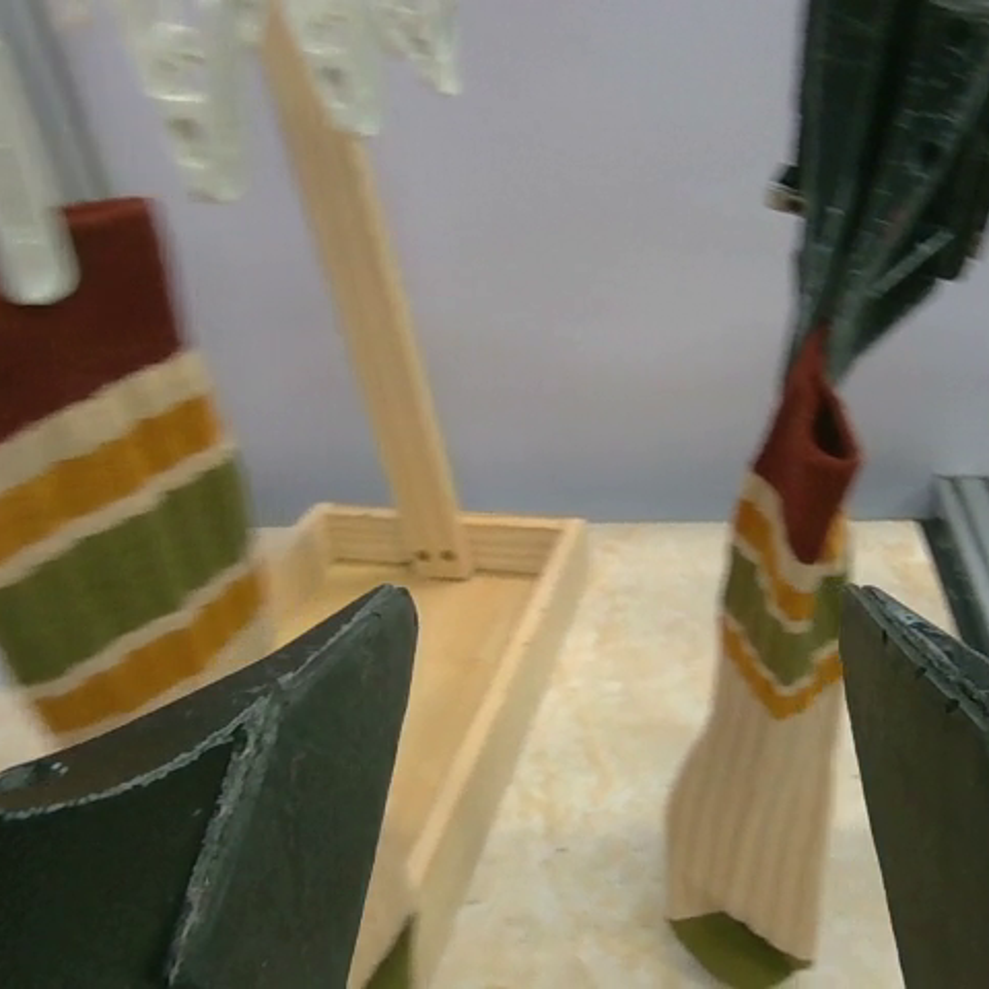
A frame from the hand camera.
The sock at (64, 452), when compared with the small white plastic clip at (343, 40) in the photo, sits on the left.
The way the small white plastic clip must go, vertically in the frame, to land at the sock is down.
